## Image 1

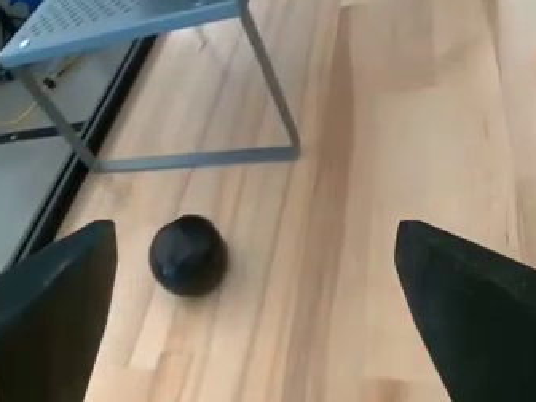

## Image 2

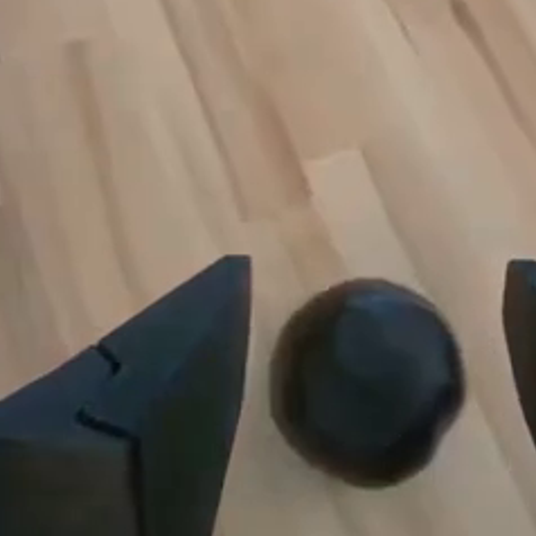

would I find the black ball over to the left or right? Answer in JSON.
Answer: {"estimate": "right"}
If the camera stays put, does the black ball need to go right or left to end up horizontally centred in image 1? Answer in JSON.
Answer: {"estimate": "right"}
